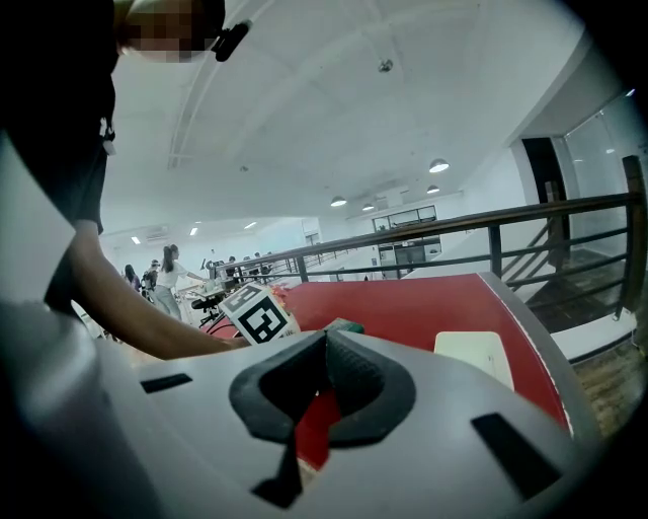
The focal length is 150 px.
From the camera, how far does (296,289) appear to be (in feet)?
3.516

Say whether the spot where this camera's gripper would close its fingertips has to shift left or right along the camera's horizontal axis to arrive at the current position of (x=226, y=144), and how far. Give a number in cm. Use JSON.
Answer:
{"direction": "left", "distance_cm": 217.0}

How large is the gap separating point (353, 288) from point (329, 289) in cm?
16.0

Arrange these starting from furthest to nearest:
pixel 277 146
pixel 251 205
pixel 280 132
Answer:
pixel 251 205 → pixel 277 146 → pixel 280 132

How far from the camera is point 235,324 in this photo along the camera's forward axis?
0.196 metres

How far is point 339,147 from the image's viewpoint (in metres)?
3.696

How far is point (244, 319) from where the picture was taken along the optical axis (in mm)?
208

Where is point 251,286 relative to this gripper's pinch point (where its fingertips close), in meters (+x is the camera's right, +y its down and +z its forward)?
(-0.137, 0.008, 0.172)

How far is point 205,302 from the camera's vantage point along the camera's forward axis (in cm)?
226.7

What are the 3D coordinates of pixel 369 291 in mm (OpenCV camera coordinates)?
(221, 182, 736)

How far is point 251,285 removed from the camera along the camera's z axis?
282 mm

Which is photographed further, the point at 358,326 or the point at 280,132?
the point at 280,132

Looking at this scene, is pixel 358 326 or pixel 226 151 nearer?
pixel 358 326

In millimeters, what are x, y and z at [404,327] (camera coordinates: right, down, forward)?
(230, 211, 386)

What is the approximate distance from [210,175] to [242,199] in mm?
1025

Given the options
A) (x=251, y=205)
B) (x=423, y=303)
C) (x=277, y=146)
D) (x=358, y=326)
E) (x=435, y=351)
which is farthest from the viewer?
(x=251, y=205)

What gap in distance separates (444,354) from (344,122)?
413.2 centimetres

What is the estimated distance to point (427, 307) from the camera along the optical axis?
0.447 m

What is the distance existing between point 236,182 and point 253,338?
4.433 metres

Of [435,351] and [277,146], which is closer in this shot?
[435,351]

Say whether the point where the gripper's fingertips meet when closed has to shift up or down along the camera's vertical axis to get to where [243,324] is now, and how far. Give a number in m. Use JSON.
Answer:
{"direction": "down", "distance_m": 0.054}

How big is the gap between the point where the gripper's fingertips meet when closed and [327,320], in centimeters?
47.5

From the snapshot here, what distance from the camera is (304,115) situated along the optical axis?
7.969 feet

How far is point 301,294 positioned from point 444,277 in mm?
812

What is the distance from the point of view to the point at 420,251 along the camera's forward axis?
6.777 m

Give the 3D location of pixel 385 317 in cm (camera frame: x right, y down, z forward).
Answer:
(20.1, 21.0, 46.8)

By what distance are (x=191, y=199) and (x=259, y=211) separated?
181.0 cm
